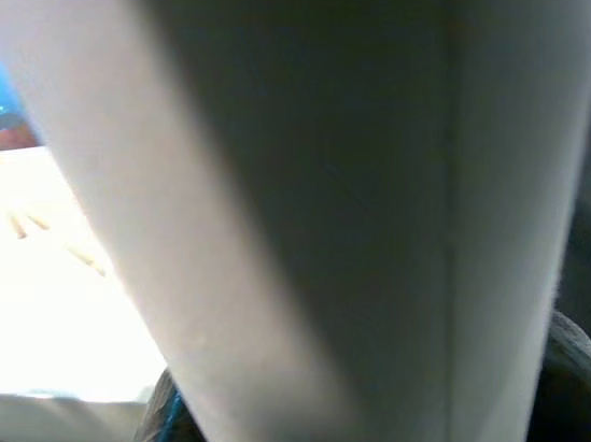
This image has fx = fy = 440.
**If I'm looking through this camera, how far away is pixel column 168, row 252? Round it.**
5 centimeters.

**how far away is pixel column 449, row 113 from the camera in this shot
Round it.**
4 centimeters.

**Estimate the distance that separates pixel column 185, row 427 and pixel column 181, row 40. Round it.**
5 centimeters.

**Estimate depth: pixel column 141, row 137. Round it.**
5 centimeters.

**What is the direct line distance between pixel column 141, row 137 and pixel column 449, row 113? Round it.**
3 centimeters.

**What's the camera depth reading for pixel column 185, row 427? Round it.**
6 centimeters.

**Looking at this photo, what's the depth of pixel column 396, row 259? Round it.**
5 centimeters.

